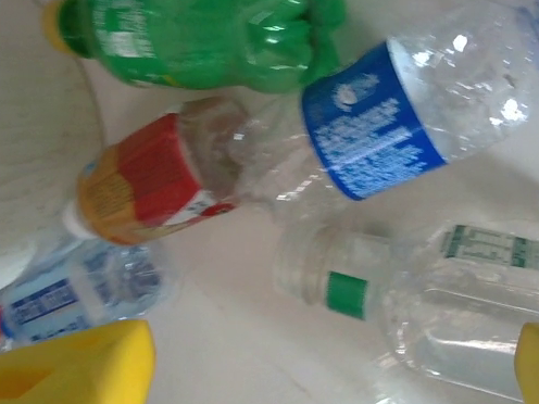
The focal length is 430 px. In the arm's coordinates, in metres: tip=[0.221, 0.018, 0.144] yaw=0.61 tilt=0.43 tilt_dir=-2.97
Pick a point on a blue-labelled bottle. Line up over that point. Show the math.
Blue-labelled bottle: pixel (418, 114)
Spot straight below the gripper: (436, 189)
Error right in the picture ≈ 0.000 m
Error up in the picture ≈ 0.042 m
Picture right, in the arm's axes = (cos(yaw), sin(yaw)) = (cos(0.61), sin(0.61)) = (0.820, 0.573)
Picture up, in the arm's axes = (-sin(yaw), cos(yaw)) = (-0.573, 0.820)
Move = error right · picture right + error up · picture up = 0.000 · (0.820, 0.573) + 0.042 · (-0.573, 0.820) = (-0.024, 0.034) m
New position = tip + move = (0.221, 0.018) + (-0.024, 0.034) = (0.197, 0.052) m
Length of the move = √((-0.024)² + 0.034²) = 0.042 m
Lined up before moving (within 0.02 m)? 0.042 ≥ 0.02, so no
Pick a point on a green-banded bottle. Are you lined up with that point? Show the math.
Green-banded bottle: pixel (473, 299)
Spot straight below the gripper: (436, 189)
Error right in the picture ≈ 0.024 m
Error up in the picture ≈ -0.025 m
Picture right, in the arm's axes = (cos(yaw), sin(yaw)) = (cos(0.61), sin(0.61)) = (0.820, 0.573)
Picture up, in the arm's axes = (-sin(yaw), cos(yaw)) = (-0.573, 0.820)
Move = error right · picture right + error up · picture up = 0.024 · (0.820, 0.573) + (-0.025) · (-0.573, 0.820) = (0.034, -0.007) m
New position = tip + move = (0.221, 0.018) + (0.034, -0.007) = (0.255, 0.011) m
Length of the move = √(0.034² + (-0.007)²) = 0.035 m
Lined up (within 0.02 m)? 0.035 ≥ 0.02, so no
